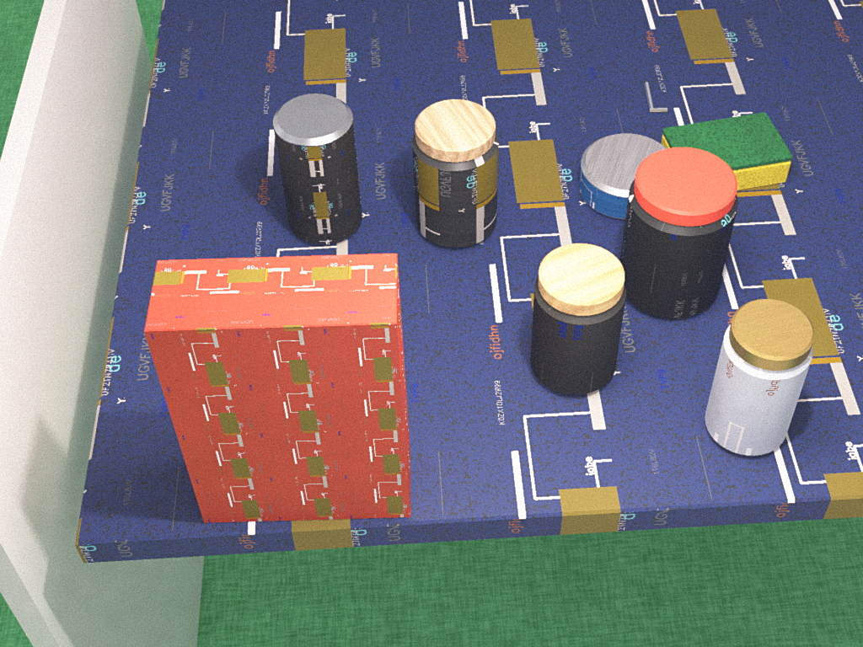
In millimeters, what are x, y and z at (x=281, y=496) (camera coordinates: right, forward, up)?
(-106, 854, -123)

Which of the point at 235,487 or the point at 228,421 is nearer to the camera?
the point at 228,421

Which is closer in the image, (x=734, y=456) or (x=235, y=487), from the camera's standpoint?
(x=235, y=487)

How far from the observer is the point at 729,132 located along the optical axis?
1.101m

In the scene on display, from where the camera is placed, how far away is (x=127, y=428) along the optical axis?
0.938m

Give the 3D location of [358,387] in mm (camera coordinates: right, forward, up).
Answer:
(-46, 761, -40)

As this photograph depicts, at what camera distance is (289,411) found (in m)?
0.779

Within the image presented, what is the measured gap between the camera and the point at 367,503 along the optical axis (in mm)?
863

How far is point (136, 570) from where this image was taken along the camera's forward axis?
1238mm

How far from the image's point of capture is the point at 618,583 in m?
1.580

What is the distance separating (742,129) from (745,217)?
0.292 ft

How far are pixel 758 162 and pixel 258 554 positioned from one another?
0.884 m

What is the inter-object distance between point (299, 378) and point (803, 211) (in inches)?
21.41

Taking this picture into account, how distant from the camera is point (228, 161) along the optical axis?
1.142m

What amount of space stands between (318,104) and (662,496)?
0.423 metres

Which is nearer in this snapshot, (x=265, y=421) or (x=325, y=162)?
(x=265, y=421)

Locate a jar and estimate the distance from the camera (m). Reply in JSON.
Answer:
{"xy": [455, 173], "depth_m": 0.985}

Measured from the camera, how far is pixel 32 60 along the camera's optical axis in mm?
1038
